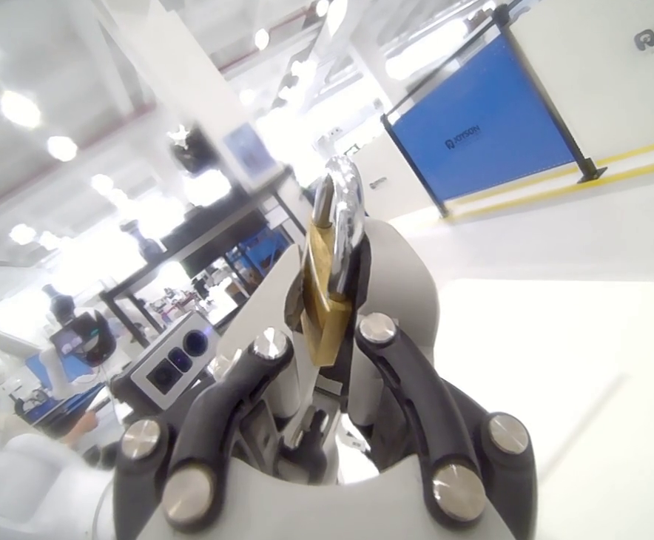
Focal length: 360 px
(1) At what distance from the camera does point (479, 41) appear?
Solution: 215 centimeters.
(2) Tell me the distance between point (323, 27) and point (40, 171).
Solution: 450 centimeters.
(3) point (502, 92) further from lens than point (323, 27)
Solution: No.
(4) depth of point (93, 128)
Solution: 448 centimeters.
